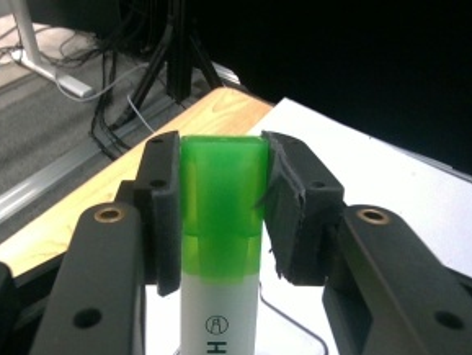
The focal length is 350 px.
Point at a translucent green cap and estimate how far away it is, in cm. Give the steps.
Location: (222, 159)
Edge pixels: (219, 280), (224, 138)
Size in the image = √((224 - 219)² + (280 - 138)²) = 142 px
Actual size ≈ 4.4 cm
Distance from the camera = focal length × actual size / size in the image = 350 × 4.4 / 142 = 10.8 cm
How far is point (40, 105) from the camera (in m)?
1.535
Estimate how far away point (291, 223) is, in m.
0.088
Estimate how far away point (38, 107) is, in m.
1.528
